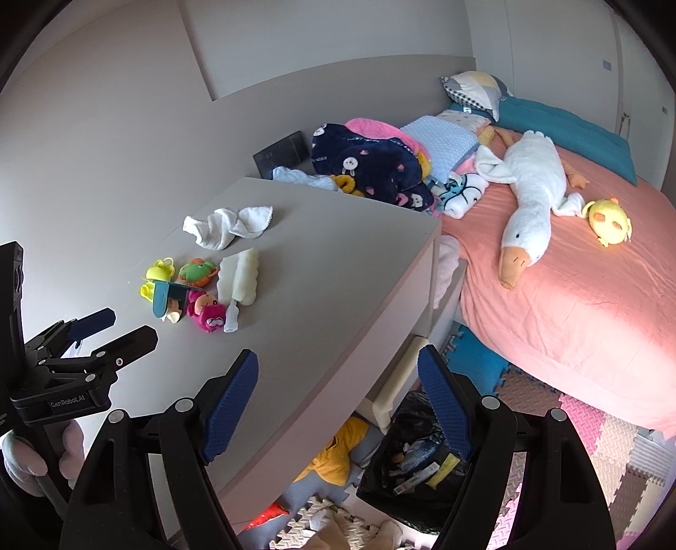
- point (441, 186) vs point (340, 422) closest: Point (340, 422)
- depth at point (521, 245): 519 millimeters
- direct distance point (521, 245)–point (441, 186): 304 millimeters
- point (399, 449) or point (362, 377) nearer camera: Point (362, 377)
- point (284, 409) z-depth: 206 millimeters
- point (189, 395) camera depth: 227 millimeters
